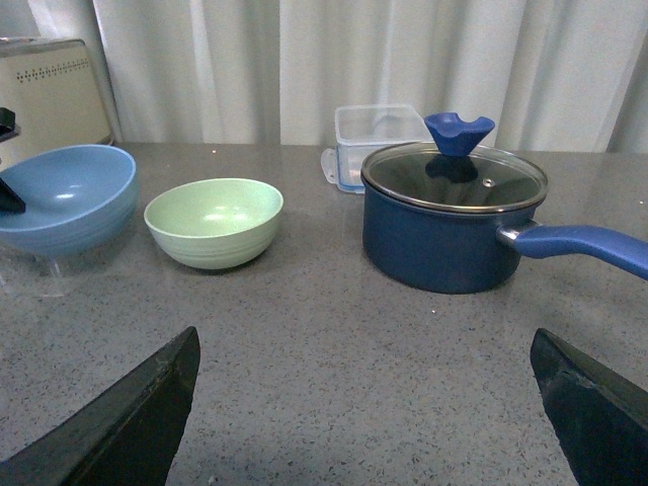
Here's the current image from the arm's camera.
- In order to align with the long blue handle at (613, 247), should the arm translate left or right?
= right
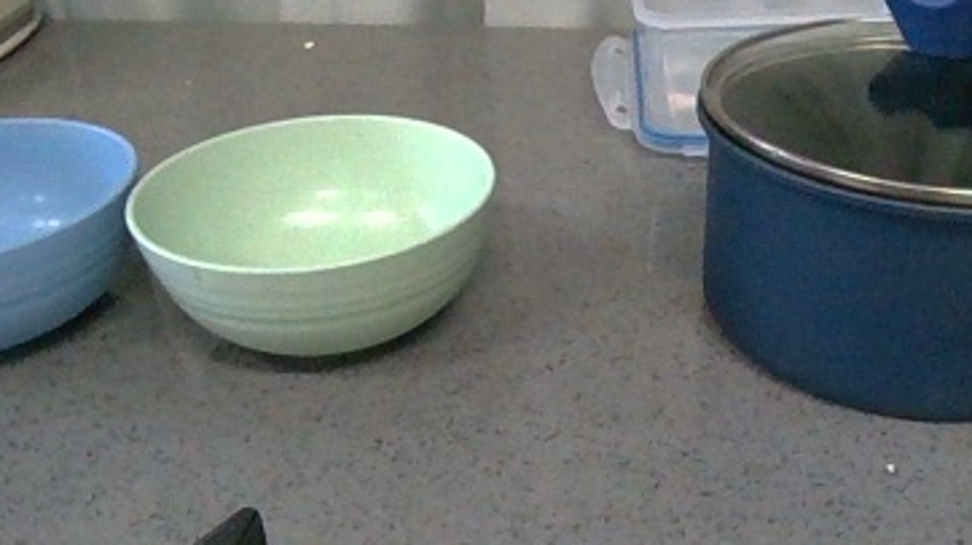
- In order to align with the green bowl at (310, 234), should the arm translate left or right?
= left
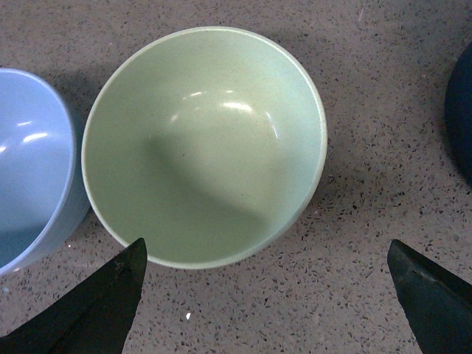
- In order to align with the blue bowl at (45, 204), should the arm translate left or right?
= left
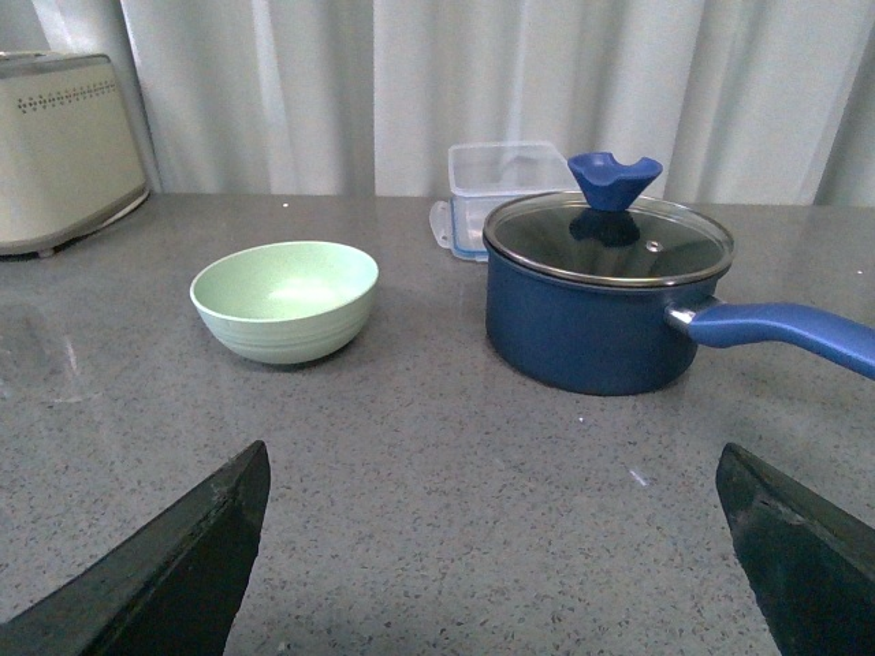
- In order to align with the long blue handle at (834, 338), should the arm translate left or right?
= right
